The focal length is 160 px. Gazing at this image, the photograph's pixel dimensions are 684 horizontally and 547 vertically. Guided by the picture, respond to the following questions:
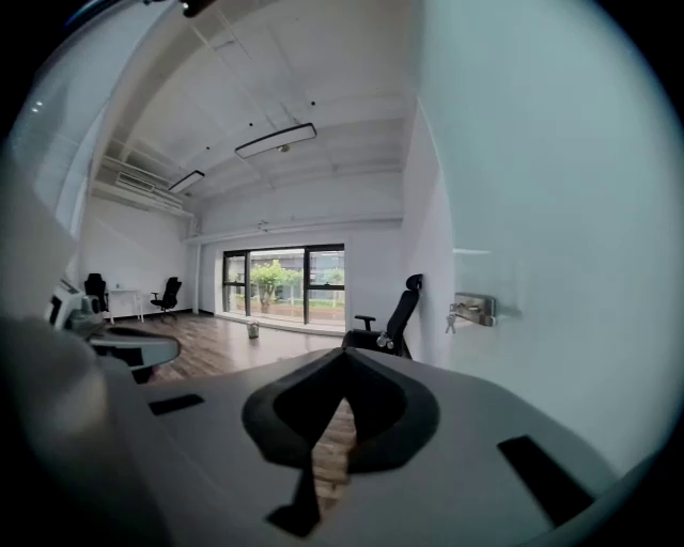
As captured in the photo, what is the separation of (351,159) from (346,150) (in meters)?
0.254

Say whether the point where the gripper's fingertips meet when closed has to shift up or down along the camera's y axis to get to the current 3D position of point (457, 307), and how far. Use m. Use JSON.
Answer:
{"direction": "down", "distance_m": 0.067}

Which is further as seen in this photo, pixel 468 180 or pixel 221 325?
pixel 221 325

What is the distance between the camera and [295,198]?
3.138m

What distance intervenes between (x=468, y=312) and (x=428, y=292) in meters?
1.065

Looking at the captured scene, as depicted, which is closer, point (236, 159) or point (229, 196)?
point (236, 159)

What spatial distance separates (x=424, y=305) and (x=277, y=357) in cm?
199.3

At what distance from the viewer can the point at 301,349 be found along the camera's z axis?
2303 millimetres

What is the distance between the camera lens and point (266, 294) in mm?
3704

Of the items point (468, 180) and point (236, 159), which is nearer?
point (468, 180)

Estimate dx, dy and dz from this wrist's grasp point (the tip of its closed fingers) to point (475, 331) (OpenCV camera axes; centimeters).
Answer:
(40.6, 13.8, 27.6)

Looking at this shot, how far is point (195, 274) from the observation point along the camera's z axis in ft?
12.232

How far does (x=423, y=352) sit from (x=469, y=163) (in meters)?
1.542

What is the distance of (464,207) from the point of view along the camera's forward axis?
0.435 m

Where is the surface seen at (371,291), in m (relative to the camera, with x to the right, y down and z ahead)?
(0.531, 0.418, 2.846)

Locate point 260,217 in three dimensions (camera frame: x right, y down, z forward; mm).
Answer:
(-1822, -1130, 3295)

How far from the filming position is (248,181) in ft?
10.486

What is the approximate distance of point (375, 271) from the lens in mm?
2838

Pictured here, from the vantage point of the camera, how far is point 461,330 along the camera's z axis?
45.4cm

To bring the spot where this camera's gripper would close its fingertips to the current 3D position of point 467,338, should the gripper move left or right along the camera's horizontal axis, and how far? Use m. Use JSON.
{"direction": "right", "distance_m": 0.410}

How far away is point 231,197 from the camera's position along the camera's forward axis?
3.544 m

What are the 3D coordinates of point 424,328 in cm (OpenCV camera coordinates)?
(78.6, 57.5, 137.6)

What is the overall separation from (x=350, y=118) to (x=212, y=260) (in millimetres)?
4622

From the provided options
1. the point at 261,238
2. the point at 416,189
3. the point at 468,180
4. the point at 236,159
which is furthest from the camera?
the point at 261,238

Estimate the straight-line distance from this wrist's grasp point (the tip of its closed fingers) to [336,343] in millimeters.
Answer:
2796

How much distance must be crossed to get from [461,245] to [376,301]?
244.0 centimetres

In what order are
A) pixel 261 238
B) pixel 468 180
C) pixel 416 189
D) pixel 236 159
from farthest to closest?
pixel 261 238
pixel 236 159
pixel 416 189
pixel 468 180
